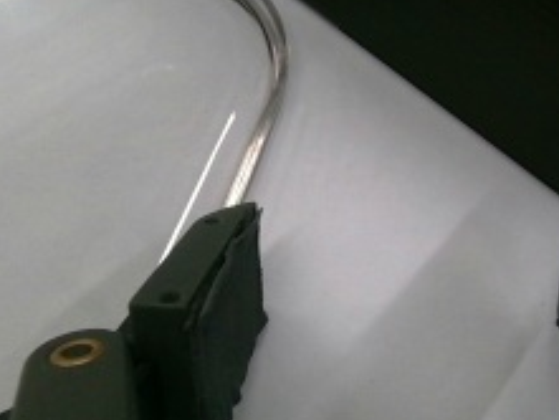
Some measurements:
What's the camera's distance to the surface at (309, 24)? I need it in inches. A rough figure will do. 6 inches.
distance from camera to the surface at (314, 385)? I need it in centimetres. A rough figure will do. 10 centimetres.
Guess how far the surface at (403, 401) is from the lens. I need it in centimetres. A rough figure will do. 10 centimetres.
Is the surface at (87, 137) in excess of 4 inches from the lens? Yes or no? Yes.
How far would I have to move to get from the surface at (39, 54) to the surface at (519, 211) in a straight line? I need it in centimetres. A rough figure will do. 12 centimetres.
